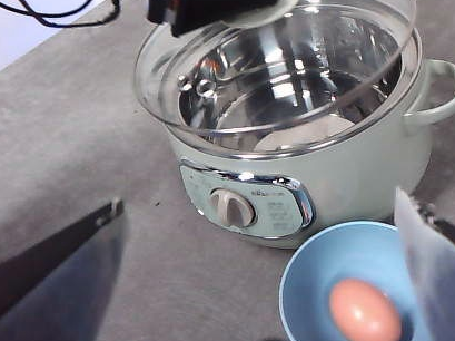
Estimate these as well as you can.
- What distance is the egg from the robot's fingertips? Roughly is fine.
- 26 centimeters
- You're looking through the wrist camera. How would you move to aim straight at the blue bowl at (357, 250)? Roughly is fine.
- Right 7 centimeters, down 17 centimeters
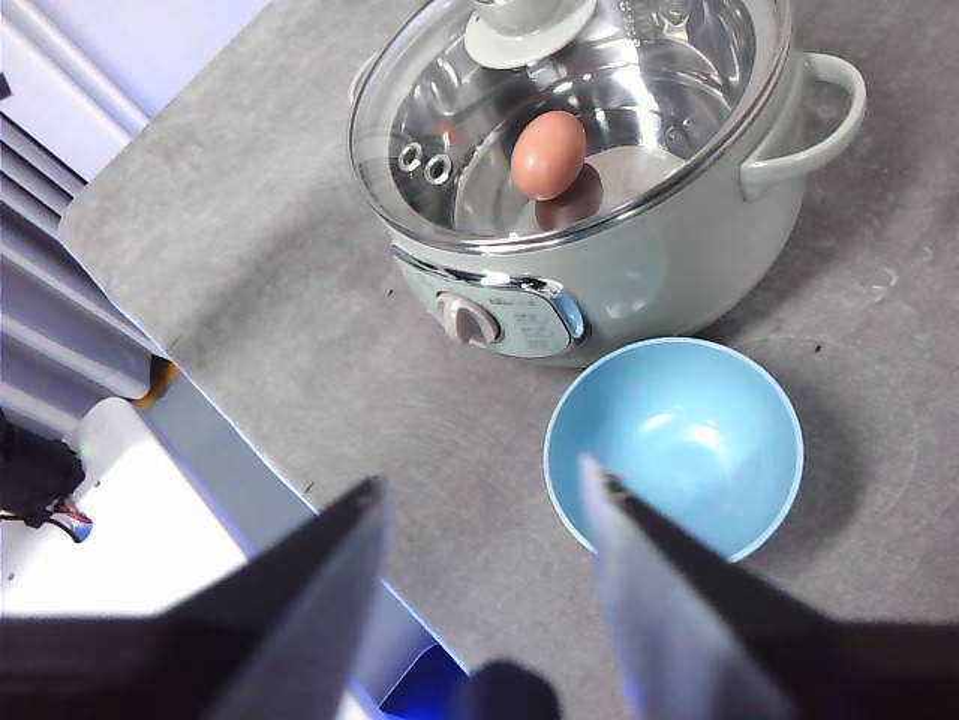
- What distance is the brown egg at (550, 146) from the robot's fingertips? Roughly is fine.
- 31 centimeters
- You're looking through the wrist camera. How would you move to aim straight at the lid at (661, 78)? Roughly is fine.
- Right 11 centimeters, up 8 centimeters
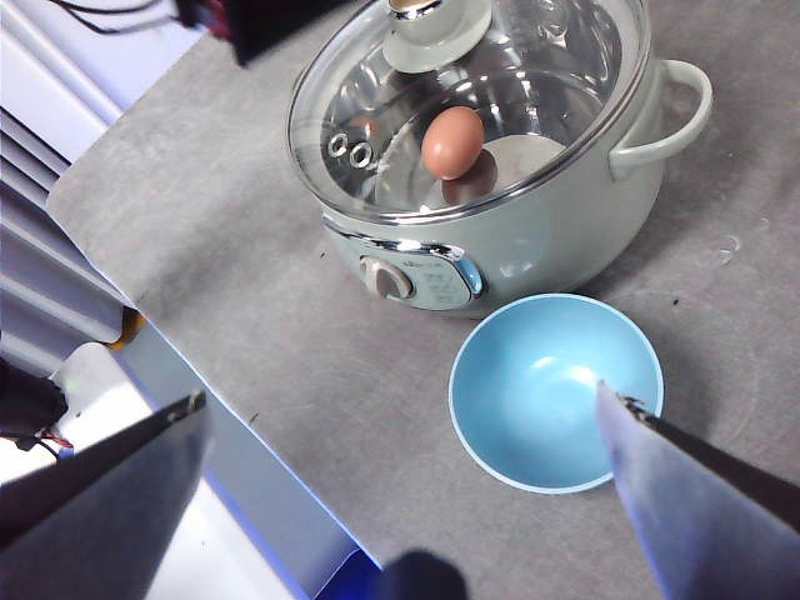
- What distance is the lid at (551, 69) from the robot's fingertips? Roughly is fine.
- 36 centimeters
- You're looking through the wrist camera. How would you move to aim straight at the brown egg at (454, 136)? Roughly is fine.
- Right 3 centimeters, up 3 centimeters
